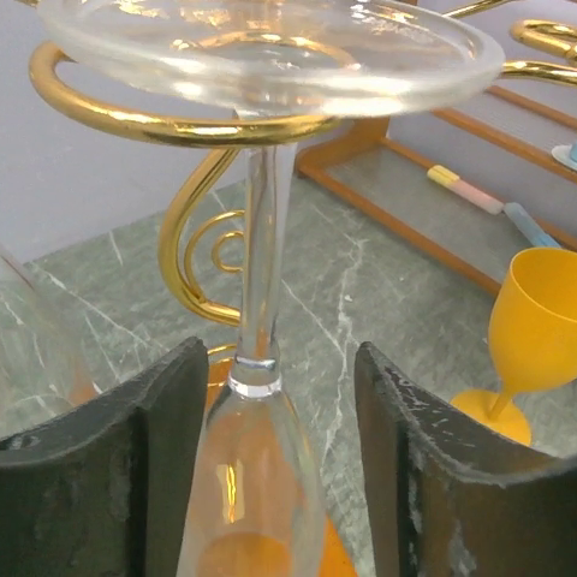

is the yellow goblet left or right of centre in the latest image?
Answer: Right
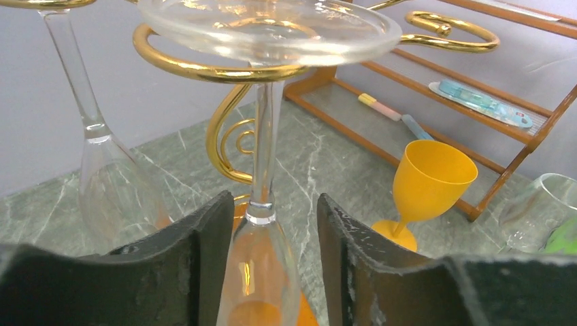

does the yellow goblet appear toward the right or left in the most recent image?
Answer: Right
